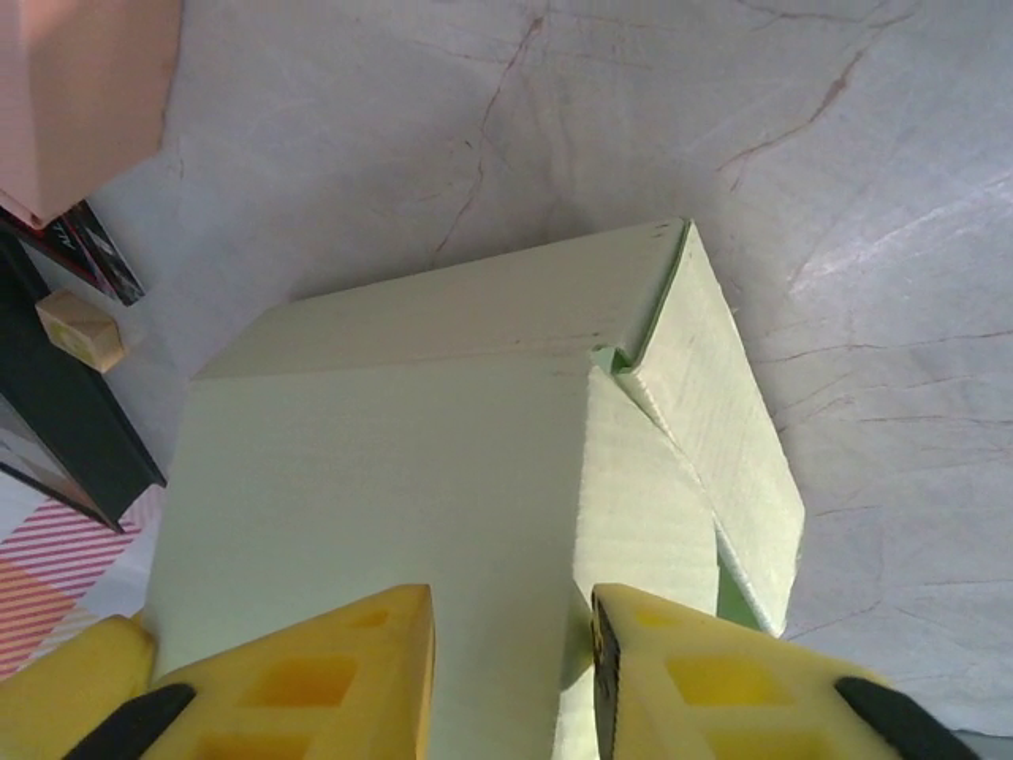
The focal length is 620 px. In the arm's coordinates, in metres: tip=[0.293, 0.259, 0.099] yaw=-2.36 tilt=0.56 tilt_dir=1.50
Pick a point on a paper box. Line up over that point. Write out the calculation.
Paper box: at (500, 431)
Where the gripper would land: (518, 597)
Offset right in the picture ≈ -0.013 m
Offset up in the picture ≈ 0.008 m
Picture right, in the arm's axes = (cos(yaw), sin(yaw)) = (cos(-2.36), sin(-2.36)) = (-0.710, -0.704)
Picture up, in the arm's axes = (-sin(yaw), cos(yaw)) = (0.704, -0.710)
Move = offset right · picture right + offset up · picture up = -0.013 · (-0.710, -0.704) + 0.008 · (0.704, -0.710) = (0.015, 0.003) m
Target = tip + move = (0.293, 0.259) + (0.015, 0.003) = (0.308, 0.262) m
Length of the move = √(0.015² + 0.003²) = 0.015 m
Lined up already (within 0.02 m)? 0.015 < 0.02, so yes
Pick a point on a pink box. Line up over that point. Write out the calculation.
Pink box: at (86, 64)
Where the gripper would land: (518, 597)
Offset right in the picture ≈ -0.125 m
Offset up in the picture ≈ 0.043 m
Picture right, in the arm's axes = (cos(yaw), sin(yaw)) = (cos(-2.36), sin(-2.36)) = (-0.710, -0.704)
Picture up, in the arm's axes = (-sin(yaw), cos(yaw)) = (0.704, -0.710)
Move = offset right · picture right + offset up · picture up = -0.125 · (-0.710, -0.704) + 0.043 · (0.704, -0.710) = (0.119, 0.057) m
Target = tip + move = (0.293, 0.259) + (0.119, 0.057) = (0.412, 0.316) m
Length of the move = √(0.119² + 0.057²) = 0.132 m
Lined up already (within 0.02 m)? 0.132 ≥ 0.02, so no
